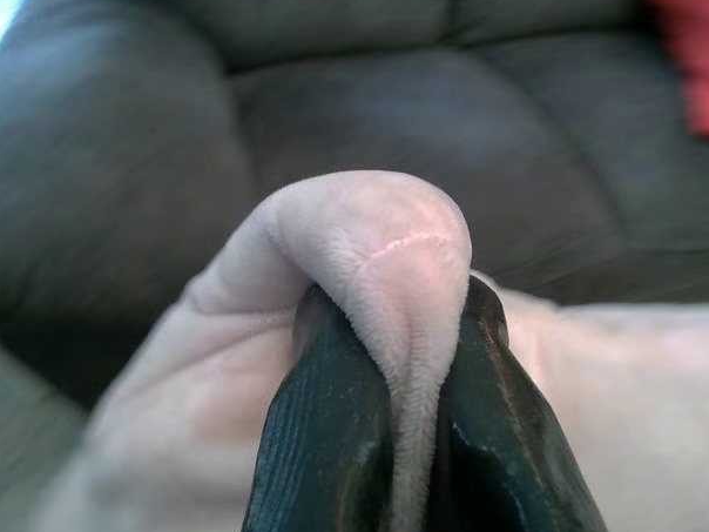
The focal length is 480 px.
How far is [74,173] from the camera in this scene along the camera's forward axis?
386 mm

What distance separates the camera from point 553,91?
811mm

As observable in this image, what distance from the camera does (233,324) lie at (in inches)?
4.46

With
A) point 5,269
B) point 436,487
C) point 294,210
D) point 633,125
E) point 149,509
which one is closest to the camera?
point 436,487

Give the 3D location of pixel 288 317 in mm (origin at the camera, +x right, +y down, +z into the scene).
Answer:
(-15, 12, 110)

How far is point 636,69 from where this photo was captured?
84.8 centimetres

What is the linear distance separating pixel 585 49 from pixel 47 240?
0.945 meters

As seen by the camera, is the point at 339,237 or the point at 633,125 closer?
the point at 339,237

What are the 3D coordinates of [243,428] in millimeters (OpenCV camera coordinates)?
(-23, 33, 98)

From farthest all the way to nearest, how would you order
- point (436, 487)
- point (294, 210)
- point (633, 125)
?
point (633, 125) > point (294, 210) > point (436, 487)

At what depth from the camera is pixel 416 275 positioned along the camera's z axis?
2.52 inches

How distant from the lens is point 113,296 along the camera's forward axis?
1.263ft

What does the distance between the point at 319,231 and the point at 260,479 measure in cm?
3.6

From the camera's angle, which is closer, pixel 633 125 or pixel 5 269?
pixel 5 269

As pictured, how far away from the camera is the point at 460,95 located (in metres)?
0.763

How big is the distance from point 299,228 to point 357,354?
0.027 m

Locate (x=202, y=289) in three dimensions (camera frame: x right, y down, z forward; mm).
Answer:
(-38, 6, 118)

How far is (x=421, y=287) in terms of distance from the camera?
6.4cm

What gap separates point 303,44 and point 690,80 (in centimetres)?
68.9

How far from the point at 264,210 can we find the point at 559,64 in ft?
3.043

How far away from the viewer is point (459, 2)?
89.4cm

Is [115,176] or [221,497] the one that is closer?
[221,497]

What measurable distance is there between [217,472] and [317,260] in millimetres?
52
